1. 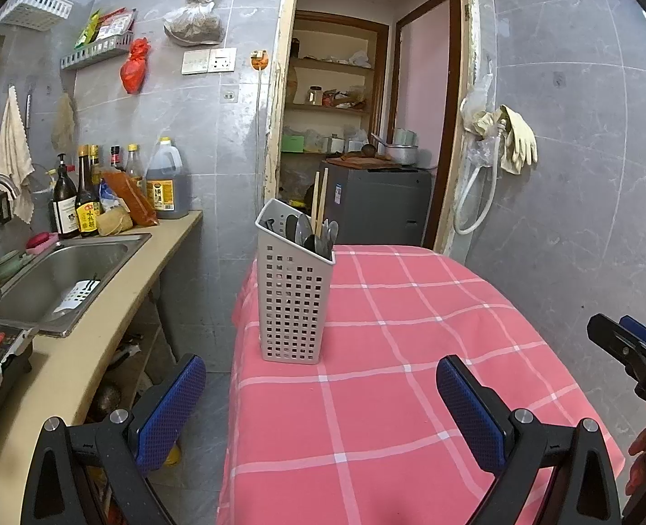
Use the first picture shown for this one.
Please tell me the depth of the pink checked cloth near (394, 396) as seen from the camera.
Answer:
approx. 10.6 inches
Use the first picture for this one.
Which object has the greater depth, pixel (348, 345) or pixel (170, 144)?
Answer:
pixel (170, 144)
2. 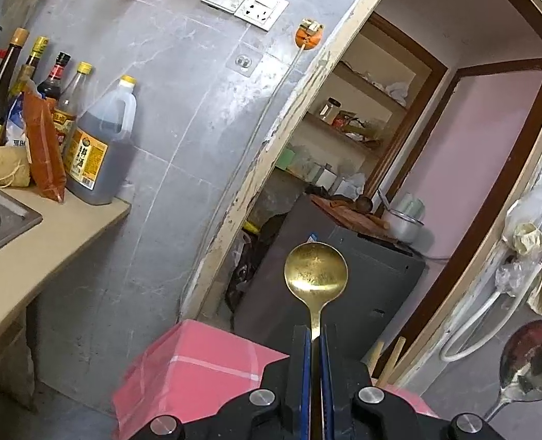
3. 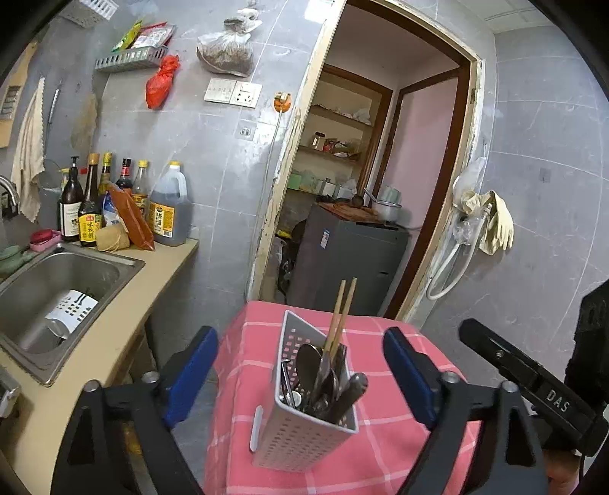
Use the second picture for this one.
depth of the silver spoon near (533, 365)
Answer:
approx. 3.8 inches
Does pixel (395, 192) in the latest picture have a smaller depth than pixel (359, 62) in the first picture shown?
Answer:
yes
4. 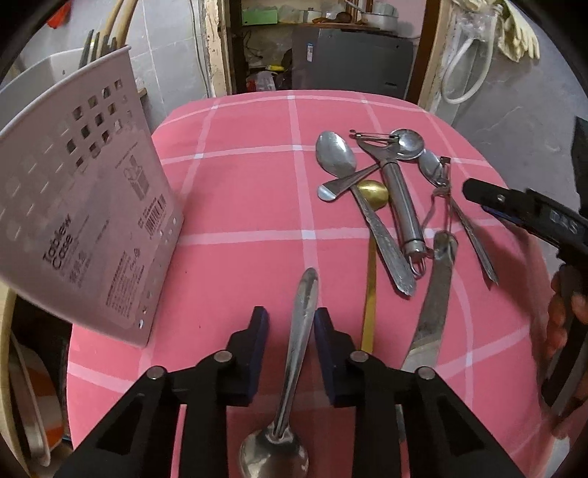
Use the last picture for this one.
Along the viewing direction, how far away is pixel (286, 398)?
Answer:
approx. 3.8 inches
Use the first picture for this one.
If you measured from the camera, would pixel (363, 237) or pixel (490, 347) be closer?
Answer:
pixel (490, 347)
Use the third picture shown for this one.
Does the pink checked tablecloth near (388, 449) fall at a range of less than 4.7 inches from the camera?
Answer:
no
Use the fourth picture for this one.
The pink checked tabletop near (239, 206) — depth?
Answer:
approx. 6.7 inches
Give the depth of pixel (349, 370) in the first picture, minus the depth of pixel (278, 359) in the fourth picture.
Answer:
7.8 inches
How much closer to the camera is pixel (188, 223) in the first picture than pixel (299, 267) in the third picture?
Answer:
36.5 inches
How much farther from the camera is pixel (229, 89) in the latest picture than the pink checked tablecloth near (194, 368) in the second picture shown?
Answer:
7.8 inches
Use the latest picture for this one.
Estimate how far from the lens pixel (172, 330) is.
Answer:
approx. 4.7 inches
